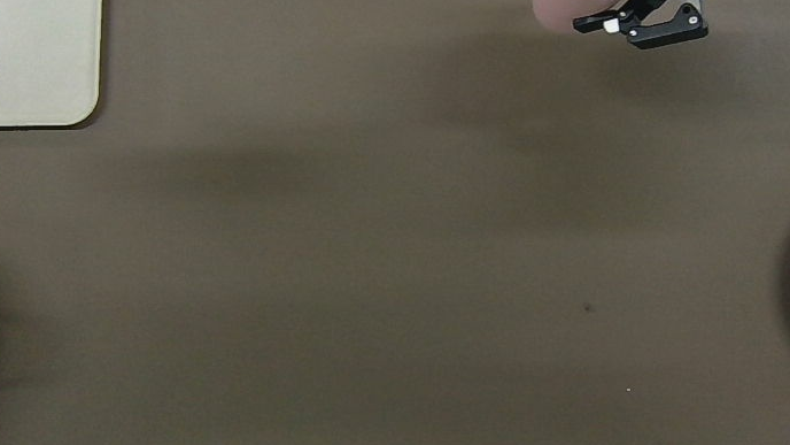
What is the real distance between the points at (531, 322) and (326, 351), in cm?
21.9
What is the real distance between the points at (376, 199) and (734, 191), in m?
0.386
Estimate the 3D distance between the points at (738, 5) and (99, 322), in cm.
76.8
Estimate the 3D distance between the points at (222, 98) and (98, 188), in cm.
16.2
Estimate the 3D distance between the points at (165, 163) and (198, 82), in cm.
9.5
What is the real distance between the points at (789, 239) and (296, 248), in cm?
52.7
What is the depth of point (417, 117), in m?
0.855
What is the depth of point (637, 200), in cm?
84.6
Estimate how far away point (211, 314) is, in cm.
83.8
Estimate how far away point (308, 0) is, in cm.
87.6
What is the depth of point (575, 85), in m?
0.868
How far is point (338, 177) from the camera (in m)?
0.851
